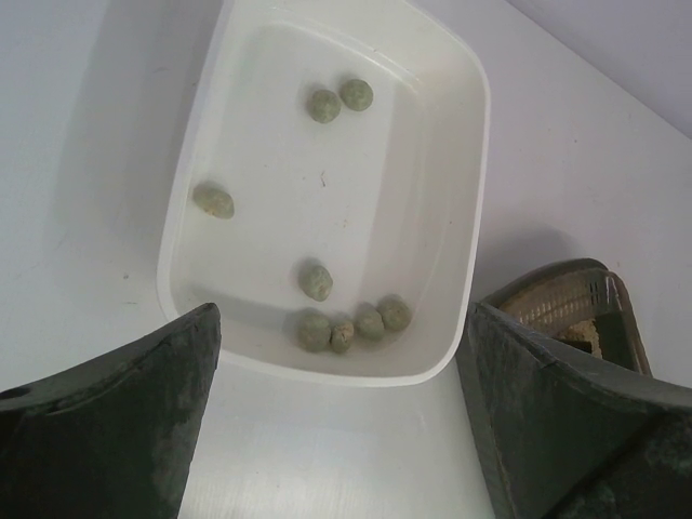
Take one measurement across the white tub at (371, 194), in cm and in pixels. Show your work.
True size ≈ 27.9 cm
Edges: (179, 164), (479, 209)
Size in the image = √((479 − 179)² + (209 − 164)²) = 303 px
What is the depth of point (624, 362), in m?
0.560
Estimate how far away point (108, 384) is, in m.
0.081
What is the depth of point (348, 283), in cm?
43.3
